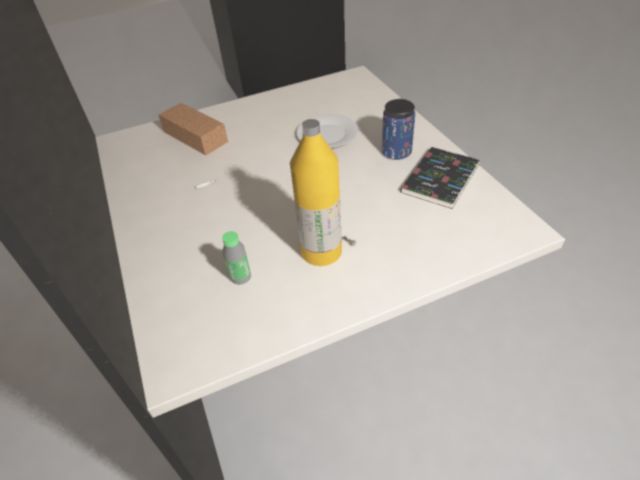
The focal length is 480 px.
the plate seen at 334,129 / the bottle seen at 317,197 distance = 54 centimetres
line length the book seen at 440,177 to the spot at pixel 229,431 = 116 centimetres
range to the plate seen at 334,129 = 135 centimetres
